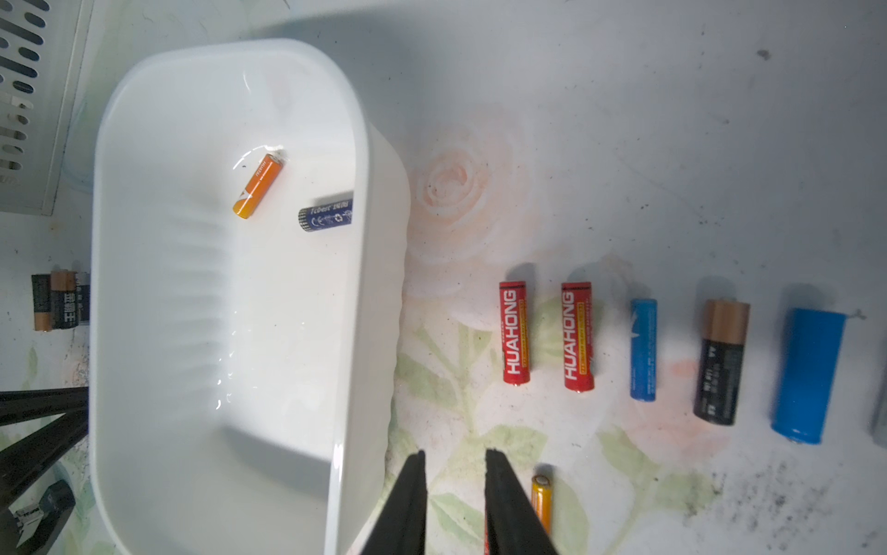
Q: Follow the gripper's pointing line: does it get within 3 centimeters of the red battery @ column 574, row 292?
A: Nope
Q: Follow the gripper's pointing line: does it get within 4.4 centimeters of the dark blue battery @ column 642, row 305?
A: Nope
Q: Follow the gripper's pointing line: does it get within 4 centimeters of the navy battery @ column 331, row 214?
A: Nope
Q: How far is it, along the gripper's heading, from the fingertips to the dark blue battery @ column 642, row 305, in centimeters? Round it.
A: 6 centimeters
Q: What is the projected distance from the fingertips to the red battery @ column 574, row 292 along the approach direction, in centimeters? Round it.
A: 6 centimeters
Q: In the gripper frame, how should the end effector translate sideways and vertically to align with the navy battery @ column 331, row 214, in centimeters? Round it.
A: Left 7 centimeters, up 4 centimeters
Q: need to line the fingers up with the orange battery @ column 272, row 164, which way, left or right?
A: Left
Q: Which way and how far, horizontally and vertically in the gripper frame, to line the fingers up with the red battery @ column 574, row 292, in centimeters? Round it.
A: Right 6 centimeters, up 2 centimeters
